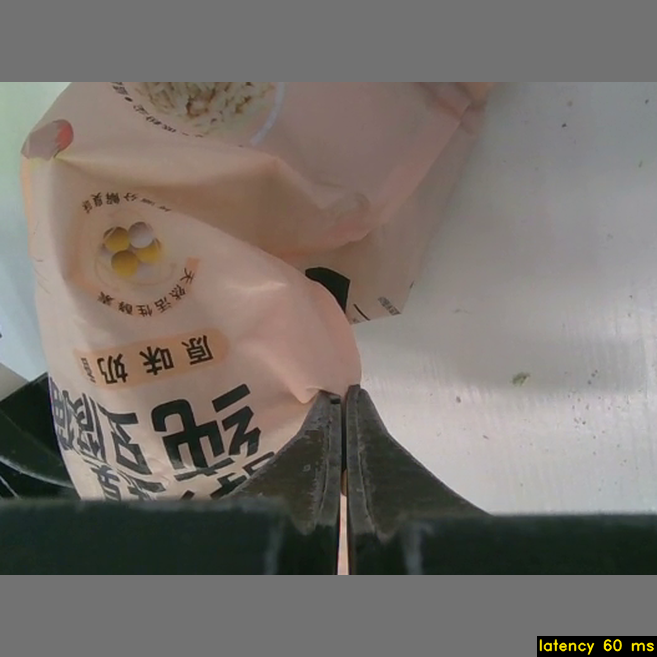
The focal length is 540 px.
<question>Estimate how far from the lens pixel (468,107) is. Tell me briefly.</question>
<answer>About 17.7 cm from the camera.</answer>
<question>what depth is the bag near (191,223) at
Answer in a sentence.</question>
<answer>The bag near (191,223) sits about 13.7 cm away.</answer>
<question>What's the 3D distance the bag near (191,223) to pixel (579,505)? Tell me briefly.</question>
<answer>Close to 19.3 cm.</answer>
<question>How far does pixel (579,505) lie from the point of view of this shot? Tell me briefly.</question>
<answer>Depth: 22.1 cm.</answer>
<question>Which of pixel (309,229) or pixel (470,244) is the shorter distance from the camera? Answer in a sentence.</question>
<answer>That's pixel (309,229).</answer>
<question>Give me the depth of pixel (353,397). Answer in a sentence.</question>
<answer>That's 13.4 cm.</answer>
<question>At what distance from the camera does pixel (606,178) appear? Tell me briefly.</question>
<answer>About 16.6 cm.</answer>
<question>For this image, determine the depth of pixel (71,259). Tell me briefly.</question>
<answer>Depth: 13.8 cm.</answer>
